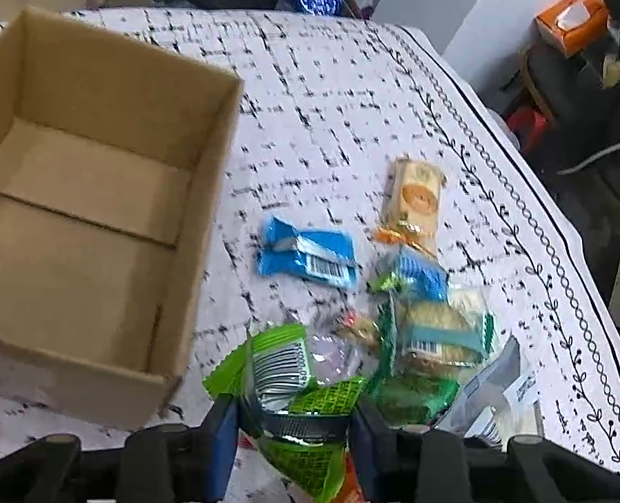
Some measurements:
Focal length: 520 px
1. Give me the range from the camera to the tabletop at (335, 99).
44.6 cm.
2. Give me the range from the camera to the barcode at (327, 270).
32.2 cm.
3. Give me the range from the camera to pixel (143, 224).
30.5 cm.
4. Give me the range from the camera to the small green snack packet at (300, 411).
12.8 cm.
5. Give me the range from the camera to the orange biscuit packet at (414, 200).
37.7 cm.
